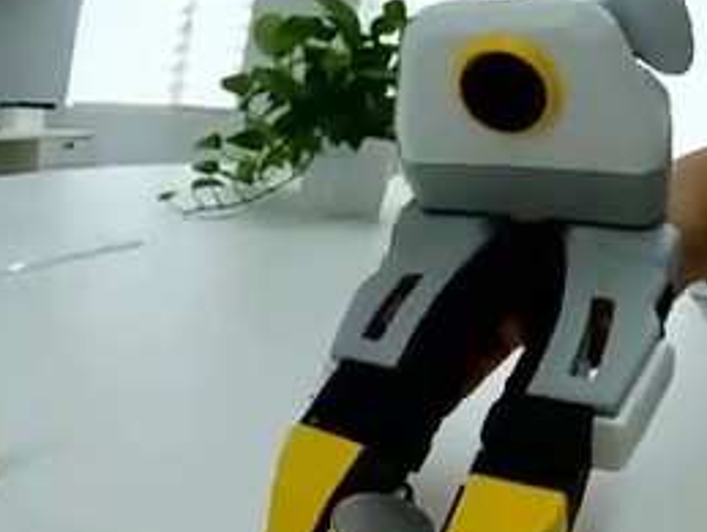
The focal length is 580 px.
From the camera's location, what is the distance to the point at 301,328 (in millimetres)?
382

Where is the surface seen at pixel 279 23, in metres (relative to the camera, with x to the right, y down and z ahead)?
(-0.115, -0.382, 0.842)

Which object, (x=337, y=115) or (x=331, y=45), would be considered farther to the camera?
(x=331, y=45)

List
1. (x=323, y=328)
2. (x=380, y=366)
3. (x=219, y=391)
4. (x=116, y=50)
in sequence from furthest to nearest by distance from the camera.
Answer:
(x=116, y=50) > (x=323, y=328) > (x=219, y=391) > (x=380, y=366)

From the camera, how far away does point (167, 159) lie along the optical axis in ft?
10.980

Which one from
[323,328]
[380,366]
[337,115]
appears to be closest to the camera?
[380,366]

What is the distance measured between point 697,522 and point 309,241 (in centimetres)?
52.1

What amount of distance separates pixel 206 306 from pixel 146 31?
3634 millimetres

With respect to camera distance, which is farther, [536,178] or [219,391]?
[219,391]

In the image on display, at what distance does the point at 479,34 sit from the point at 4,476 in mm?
214

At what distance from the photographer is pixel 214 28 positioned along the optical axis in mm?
3149

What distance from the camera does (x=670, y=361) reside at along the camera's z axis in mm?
121

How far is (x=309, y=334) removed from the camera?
375mm

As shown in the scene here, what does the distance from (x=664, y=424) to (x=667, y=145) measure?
0.253 meters

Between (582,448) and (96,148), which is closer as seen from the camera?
(582,448)

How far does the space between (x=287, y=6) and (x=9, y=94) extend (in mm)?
2840

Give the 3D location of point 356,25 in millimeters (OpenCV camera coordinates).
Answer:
(2, -382, 860)

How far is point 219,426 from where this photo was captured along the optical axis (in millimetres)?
243

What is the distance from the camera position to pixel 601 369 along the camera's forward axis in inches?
4.64

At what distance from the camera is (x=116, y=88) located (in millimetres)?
3566

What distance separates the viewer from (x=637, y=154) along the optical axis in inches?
5.12

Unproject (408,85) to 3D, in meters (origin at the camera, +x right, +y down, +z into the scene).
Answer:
(0.014, -0.050, 0.152)

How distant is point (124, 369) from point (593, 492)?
0.241m
